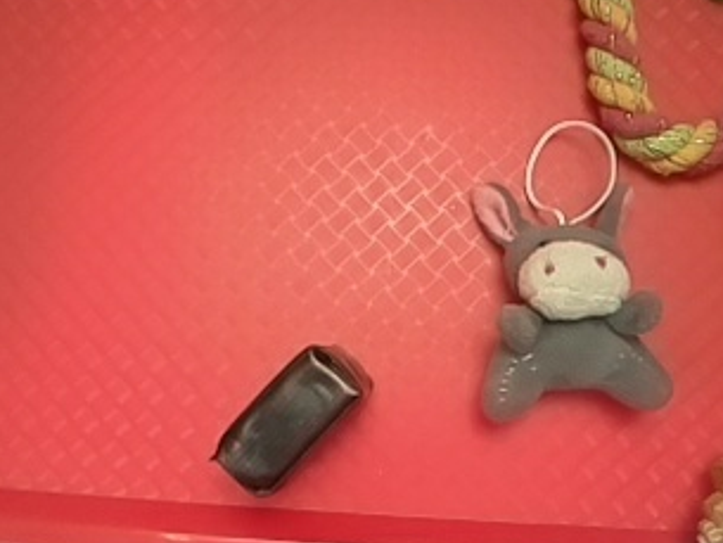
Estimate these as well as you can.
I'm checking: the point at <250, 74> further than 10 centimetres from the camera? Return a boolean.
True
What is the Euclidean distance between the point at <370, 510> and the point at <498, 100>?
Roughly 15.5 centimetres
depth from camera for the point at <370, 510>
Roughly 27.0 centimetres
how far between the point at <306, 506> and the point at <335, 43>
Roughly 16.9 centimetres
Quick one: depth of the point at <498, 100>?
Roughly 29.4 centimetres
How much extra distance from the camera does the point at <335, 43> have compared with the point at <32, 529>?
Roughly 4.1 centimetres
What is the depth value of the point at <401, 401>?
Roughly 27.6 centimetres
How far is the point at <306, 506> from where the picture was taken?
Roughly 27.0 centimetres
